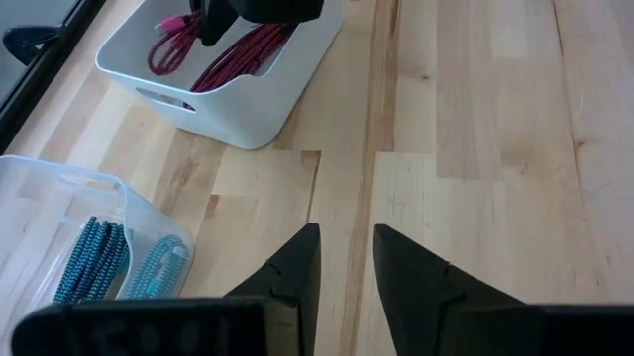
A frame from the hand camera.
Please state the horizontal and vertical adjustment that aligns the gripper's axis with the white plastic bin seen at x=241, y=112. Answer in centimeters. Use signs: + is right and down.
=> (-6.7, -2.4)
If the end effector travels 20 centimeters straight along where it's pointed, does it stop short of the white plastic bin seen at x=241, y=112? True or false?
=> False
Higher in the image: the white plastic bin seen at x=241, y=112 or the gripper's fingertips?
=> The white plastic bin seen at x=241, y=112
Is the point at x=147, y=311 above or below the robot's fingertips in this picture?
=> Below
